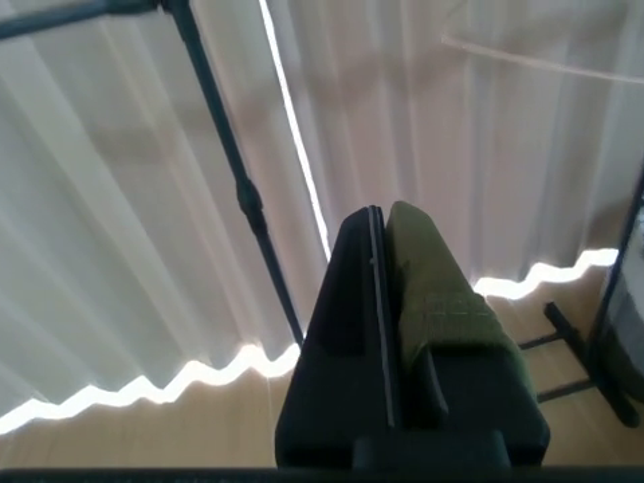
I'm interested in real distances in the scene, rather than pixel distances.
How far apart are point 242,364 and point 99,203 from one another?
26.19 inches

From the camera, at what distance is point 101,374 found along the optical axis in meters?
1.336

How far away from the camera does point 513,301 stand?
1.347 metres

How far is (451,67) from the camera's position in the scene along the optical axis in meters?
0.884

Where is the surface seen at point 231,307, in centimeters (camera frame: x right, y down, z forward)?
(-25.3, 18.5, 124.4)

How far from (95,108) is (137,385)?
2.973 feet

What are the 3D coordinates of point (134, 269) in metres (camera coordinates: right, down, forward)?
(-0.464, 0.067, 1.112)

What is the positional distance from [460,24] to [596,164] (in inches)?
22.97

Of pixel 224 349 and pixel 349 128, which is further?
pixel 224 349

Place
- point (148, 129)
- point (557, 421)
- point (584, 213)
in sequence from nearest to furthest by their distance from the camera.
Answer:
1. point (148, 129)
2. point (557, 421)
3. point (584, 213)

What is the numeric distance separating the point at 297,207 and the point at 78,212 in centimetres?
47.9

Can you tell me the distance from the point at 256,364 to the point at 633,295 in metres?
1.043

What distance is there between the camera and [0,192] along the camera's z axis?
0.913 m

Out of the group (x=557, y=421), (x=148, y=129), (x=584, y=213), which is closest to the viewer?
(x=148, y=129)

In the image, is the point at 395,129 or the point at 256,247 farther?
the point at 256,247

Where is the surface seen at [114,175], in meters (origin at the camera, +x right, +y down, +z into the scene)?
(-0.424, -0.137, 0.920)

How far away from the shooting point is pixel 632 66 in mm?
949

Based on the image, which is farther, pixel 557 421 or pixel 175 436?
pixel 175 436

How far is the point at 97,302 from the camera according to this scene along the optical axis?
1.140 m

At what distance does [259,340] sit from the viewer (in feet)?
4.311

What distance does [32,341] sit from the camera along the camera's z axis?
1.217m

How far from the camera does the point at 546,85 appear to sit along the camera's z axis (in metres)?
0.947

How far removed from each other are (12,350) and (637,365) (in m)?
1.611
